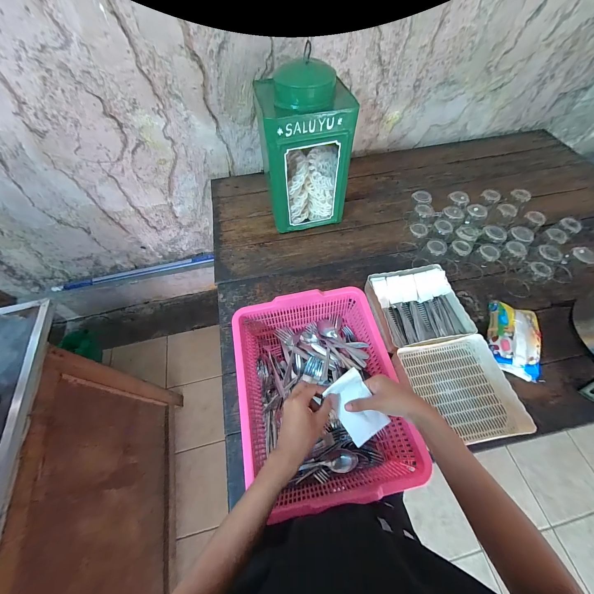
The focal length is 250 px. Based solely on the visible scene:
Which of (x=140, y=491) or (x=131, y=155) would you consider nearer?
(x=140, y=491)

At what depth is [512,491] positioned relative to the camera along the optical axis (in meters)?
1.063

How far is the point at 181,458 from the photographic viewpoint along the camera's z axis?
3.696 feet

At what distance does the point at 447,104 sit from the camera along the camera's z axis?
3.223ft

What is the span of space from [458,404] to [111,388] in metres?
0.978

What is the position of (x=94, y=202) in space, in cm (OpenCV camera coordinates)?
(-83.1, -39.0, 104.2)

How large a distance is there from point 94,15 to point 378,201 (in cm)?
93.2

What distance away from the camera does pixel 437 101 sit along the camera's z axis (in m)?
0.965

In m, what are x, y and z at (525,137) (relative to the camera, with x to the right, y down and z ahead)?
(0.974, -0.681, 1.081)

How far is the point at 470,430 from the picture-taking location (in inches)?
22.21

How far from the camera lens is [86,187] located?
990mm

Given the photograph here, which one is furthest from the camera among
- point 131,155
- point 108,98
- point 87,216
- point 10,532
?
point 87,216

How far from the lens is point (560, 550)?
937mm

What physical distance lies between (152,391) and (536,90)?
1917mm

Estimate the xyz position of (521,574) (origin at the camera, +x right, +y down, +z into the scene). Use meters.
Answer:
(0.241, 0.297, 0.272)

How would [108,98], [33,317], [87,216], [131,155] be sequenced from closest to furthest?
[33,317] < [108,98] < [131,155] < [87,216]

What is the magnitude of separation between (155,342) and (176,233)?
1.916 feet

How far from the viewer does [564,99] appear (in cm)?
103.2

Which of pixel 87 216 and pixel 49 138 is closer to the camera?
pixel 49 138

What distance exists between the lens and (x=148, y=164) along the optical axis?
0.966m

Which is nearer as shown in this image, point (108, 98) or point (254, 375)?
point (254, 375)

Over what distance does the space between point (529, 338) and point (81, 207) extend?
1584mm

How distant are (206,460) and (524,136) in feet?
6.581
